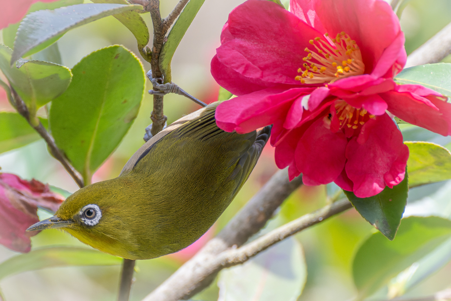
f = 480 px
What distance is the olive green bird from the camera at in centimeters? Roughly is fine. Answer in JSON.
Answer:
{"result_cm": 18}
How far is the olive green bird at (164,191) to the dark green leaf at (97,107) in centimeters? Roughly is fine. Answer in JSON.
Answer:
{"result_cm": 4}
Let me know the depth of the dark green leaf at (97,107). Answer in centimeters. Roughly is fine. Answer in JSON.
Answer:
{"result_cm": 18}
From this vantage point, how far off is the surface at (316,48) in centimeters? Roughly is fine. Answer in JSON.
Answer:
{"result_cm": 14}
